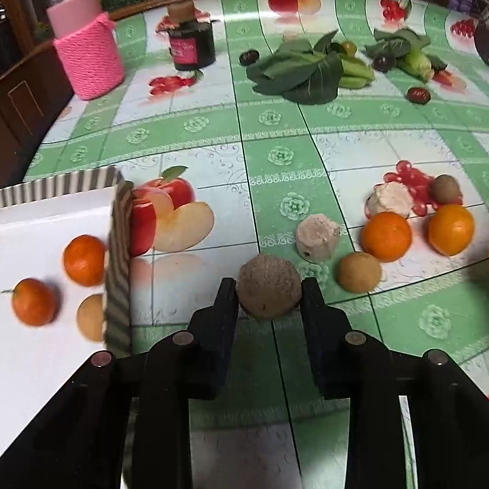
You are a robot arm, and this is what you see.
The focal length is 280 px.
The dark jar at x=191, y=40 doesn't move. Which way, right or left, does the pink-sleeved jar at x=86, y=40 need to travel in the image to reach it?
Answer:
Right.
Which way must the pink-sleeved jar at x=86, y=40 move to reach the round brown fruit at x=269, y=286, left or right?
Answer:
Right.
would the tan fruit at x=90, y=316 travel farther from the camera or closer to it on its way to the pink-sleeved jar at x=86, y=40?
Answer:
Farther.
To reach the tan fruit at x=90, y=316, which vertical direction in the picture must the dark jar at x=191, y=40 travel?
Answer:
Down.
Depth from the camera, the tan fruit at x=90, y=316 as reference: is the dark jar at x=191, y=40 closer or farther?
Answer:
Farther.
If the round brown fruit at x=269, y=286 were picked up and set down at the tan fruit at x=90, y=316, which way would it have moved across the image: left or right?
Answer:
Left.
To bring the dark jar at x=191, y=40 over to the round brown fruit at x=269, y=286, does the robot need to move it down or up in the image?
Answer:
Down.
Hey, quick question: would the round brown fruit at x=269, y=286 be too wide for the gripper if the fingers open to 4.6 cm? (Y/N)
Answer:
N.
